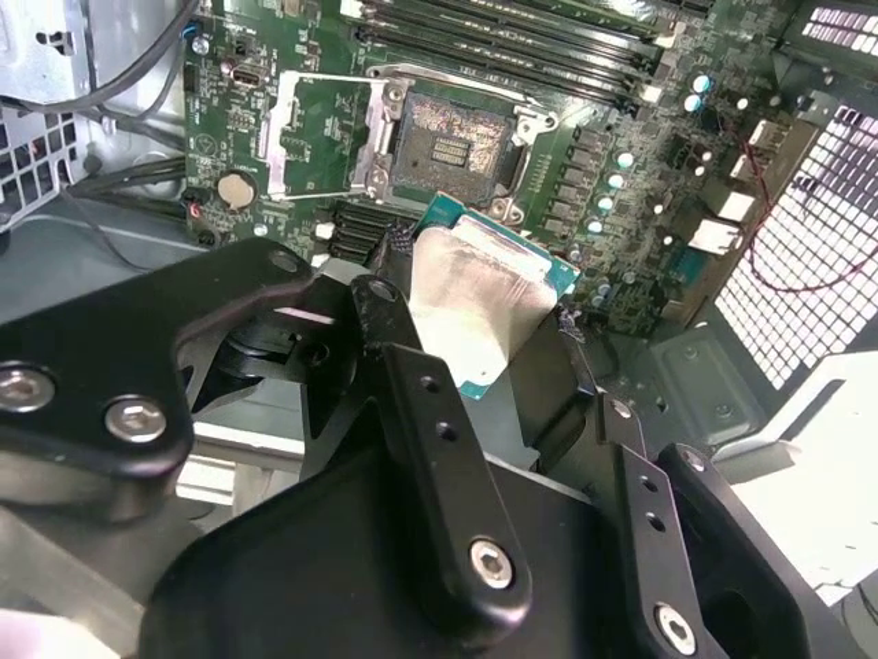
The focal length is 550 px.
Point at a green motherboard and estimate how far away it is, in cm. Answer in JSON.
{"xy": [580, 122], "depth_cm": 28.6}
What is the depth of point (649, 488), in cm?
9.2
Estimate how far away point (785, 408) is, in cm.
22.4
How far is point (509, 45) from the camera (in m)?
0.265
